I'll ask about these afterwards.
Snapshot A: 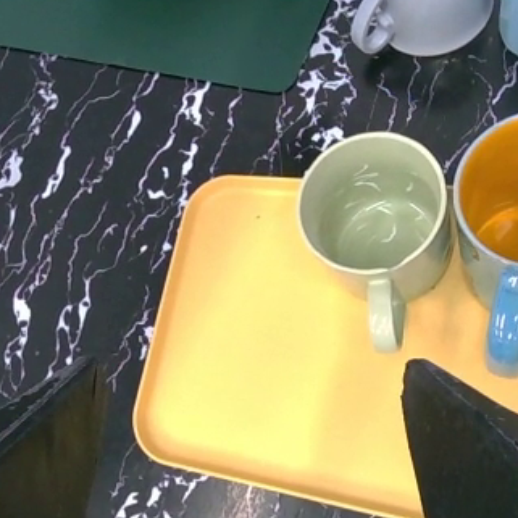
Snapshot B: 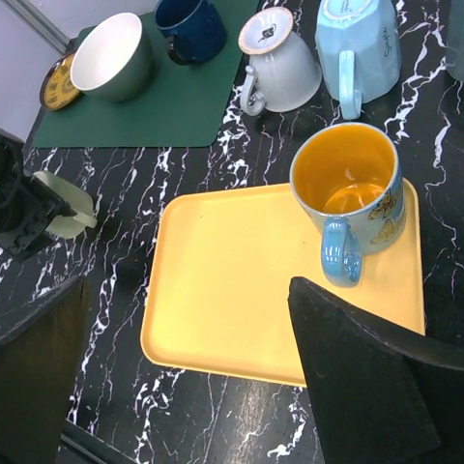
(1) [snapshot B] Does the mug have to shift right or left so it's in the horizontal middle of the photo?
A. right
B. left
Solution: B
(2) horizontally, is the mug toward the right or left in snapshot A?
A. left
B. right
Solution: B
